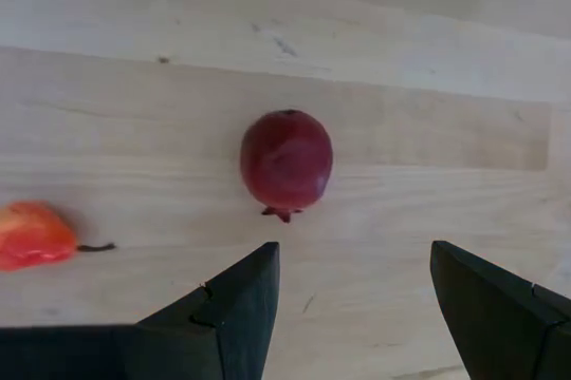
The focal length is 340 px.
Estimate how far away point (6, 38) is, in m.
0.155
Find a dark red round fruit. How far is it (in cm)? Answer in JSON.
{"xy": [288, 152], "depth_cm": 15.4}
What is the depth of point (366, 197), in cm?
21.2
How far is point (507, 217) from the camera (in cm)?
24.4
